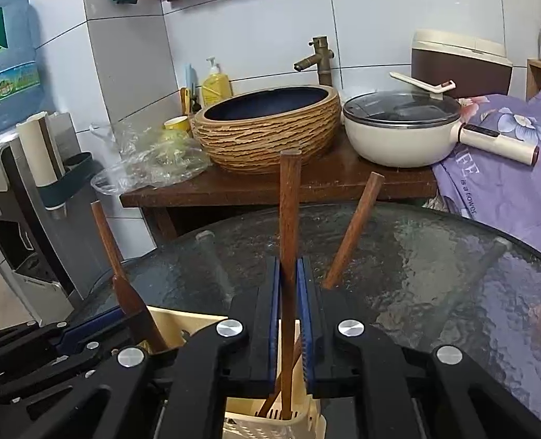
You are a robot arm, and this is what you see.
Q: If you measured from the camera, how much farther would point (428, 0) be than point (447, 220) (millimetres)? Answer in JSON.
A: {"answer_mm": 237}
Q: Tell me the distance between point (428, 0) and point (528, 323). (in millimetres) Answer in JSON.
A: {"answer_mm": 953}
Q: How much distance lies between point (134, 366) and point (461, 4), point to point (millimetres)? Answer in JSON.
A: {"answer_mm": 1165}
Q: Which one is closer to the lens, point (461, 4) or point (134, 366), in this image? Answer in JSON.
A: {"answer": "point (134, 366)"}
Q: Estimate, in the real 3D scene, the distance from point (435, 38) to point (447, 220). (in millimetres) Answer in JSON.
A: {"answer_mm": 521}
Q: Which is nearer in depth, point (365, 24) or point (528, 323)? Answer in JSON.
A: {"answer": "point (528, 323)"}
